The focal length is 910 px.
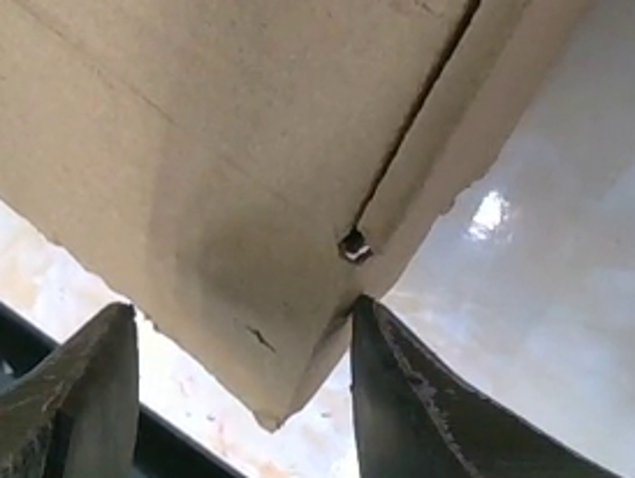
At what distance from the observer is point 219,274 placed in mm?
149

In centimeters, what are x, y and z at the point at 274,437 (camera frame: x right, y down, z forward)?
(-1.1, 4.9, 22.7)

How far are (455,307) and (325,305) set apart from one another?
0.06m

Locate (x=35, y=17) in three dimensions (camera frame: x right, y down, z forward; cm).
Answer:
(-4.7, -3.7, 14.7)

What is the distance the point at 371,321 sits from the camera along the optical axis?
0.437 feet

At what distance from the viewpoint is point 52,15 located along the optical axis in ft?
0.47

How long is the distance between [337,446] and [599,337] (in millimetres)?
71

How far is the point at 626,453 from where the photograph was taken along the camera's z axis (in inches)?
7.20

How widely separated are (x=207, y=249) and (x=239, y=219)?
0.01 m

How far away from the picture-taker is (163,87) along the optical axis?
0.453ft

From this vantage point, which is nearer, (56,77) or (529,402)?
(56,77)

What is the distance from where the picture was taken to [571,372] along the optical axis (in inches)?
7.17

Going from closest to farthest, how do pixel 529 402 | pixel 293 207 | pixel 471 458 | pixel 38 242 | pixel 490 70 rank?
pixel 471 458 → pixel 490 70 → pixel 293 207 → pixel 529 402 → pixel 38 242

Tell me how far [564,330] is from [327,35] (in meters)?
0.09

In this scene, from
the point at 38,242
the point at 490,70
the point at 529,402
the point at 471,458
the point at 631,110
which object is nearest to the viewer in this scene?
the point at 471,458

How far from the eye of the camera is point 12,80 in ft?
0.52

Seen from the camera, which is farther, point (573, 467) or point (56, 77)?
point (56, 77)

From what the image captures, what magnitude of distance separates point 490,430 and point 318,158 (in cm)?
4.8

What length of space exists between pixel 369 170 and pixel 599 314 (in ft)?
0.24

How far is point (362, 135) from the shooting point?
0.12 metres

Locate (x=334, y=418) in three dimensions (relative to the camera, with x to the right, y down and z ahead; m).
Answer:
(0.004, 0.042, 0.216)

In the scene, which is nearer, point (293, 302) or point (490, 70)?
point (490, 70)

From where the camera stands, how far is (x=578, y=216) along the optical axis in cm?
17.0
